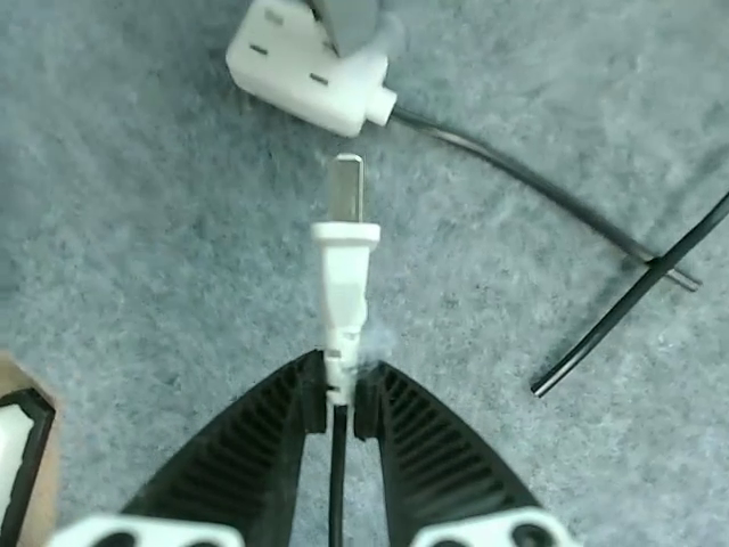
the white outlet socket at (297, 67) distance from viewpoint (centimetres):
16.7
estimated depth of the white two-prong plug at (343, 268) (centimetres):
10.6
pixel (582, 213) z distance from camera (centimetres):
18.9
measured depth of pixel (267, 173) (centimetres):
18.9
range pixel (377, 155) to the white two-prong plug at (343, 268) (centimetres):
9.3
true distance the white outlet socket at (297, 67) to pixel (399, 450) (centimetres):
12.7
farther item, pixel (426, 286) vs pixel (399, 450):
pixel (426, 286)
